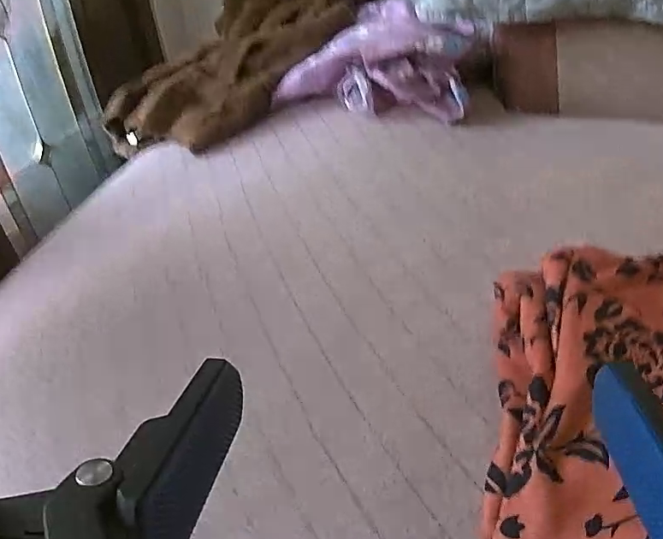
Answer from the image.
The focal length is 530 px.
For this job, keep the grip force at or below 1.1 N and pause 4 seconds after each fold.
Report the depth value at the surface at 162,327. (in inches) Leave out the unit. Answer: 18.3
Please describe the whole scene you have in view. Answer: A pale surface with thin dark lines, which looks like a bed, fills most of the view. An orange cloth with a black floral pattern lies at the right, while brown and lilac fabrics are heaped at the far edge. Two gripper fingers, one black and one blue, reach in from the bottom.
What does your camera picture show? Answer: It shows a gripper over a pale, lined surface that looks like a bed, with a patterned orange cloth nearby and crumpled fabrics at the back.
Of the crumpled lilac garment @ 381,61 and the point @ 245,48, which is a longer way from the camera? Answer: point @ 245,48
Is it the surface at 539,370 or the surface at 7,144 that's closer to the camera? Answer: surface at 539,370
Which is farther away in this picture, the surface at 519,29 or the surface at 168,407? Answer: surface at 519,29
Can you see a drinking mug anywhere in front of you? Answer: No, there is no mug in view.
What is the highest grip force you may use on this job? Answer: 1.1 N
